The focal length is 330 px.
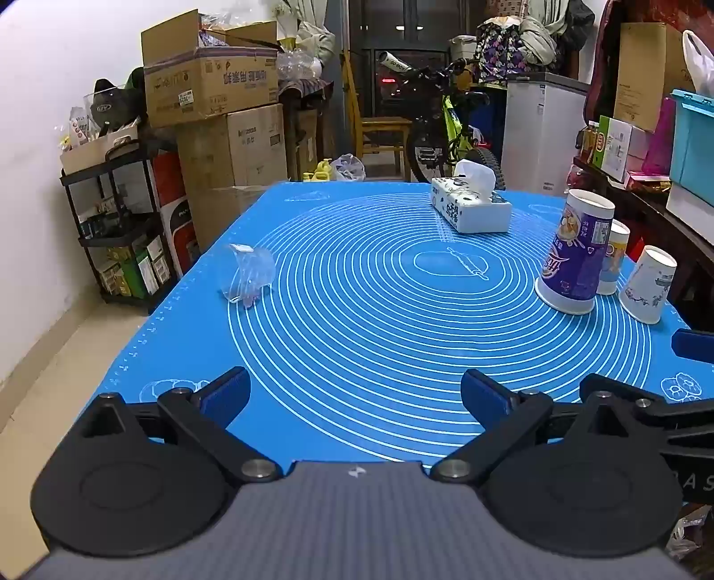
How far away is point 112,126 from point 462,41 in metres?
2.467

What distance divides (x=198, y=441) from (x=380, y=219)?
19.00 inches

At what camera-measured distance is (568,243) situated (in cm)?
29.0

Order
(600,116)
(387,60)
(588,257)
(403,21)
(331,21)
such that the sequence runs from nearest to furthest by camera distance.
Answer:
(588,257)
(600,116)
(387,60)
(331,21)
(403,21)

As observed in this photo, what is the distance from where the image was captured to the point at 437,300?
1.112 feet

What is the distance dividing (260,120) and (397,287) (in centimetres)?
99.3

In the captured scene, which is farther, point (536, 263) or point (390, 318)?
point (536, 263)

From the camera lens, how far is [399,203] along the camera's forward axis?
57.5 cm

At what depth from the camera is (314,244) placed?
1.467ft

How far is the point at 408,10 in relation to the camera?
7.307 feet

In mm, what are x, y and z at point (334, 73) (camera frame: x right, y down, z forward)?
(-152, -1404, 1827)

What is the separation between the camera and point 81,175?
2.386ft

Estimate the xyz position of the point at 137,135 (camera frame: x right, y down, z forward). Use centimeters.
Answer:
(-72.1, -50.9, 82.7)

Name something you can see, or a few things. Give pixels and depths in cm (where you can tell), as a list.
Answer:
- clear plastic cup (248, 277)
- tissue box (471, 208): 44.7 cm
- blue mat (357, 321): 31.6 cm
- bicycle (446, 130): 135.6 cm
- black shelf cart (121, 228): 87.4 cm
- white cabinet (542, 134): 123.5 cm

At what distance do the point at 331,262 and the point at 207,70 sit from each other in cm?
78.4

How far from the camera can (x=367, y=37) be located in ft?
7.929

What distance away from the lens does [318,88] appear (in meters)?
1.410

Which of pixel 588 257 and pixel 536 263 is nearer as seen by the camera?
pixel 588 257
